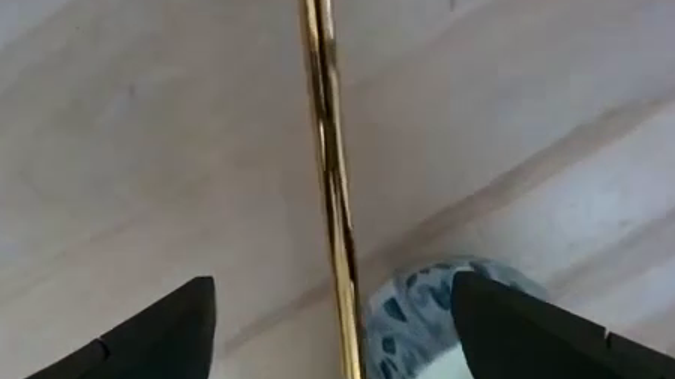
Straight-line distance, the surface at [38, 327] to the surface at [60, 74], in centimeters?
7.2 cm

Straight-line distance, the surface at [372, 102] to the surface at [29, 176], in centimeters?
8.4 cm

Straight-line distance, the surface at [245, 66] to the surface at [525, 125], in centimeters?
7.7 cm

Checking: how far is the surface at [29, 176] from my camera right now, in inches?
4.2 in

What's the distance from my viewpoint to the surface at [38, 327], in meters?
0.124 m

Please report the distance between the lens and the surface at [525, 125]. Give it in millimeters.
137 mm

